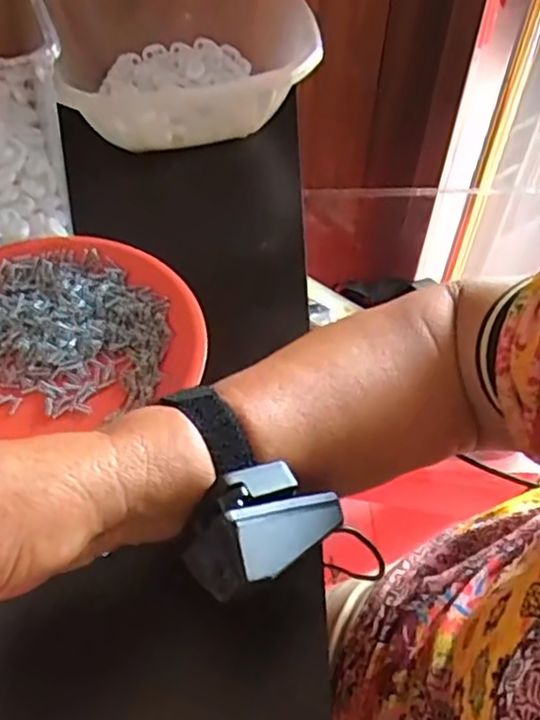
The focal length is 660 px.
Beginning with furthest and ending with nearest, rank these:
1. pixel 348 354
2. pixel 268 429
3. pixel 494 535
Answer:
pixel 494 535 > pixel 348 354 > pixel 268 429

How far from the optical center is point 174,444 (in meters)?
0.25

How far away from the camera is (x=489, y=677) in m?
0.25

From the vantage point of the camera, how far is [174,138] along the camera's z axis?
0.53 metres

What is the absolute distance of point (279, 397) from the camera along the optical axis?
0.29 metres

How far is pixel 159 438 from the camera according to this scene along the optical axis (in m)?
0.25

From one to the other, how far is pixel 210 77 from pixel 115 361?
0.990 ft

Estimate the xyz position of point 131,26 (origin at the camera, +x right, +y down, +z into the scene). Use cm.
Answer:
(-12.1, -28.8, 59.2)

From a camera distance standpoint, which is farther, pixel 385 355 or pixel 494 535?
pixel 494 535

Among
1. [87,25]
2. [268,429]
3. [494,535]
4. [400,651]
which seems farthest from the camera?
[87,25]

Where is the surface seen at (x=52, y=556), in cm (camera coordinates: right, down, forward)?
(-7.5, 6.8, 21.8)

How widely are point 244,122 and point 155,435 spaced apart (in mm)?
366

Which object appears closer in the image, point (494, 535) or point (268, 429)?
point (268, 429)

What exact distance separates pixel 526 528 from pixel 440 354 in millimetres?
135

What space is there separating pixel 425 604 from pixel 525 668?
0.16m

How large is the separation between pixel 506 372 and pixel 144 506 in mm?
160

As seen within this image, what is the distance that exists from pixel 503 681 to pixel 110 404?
0.818ft

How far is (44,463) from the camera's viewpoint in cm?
22.7

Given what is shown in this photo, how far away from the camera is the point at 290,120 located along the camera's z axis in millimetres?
558

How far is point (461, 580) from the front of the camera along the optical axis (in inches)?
14.67

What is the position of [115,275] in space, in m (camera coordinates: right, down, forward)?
(-0.100, -0.054, 0.427)

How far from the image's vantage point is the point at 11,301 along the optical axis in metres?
0.42

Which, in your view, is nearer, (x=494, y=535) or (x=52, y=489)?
(x=52, y=489)
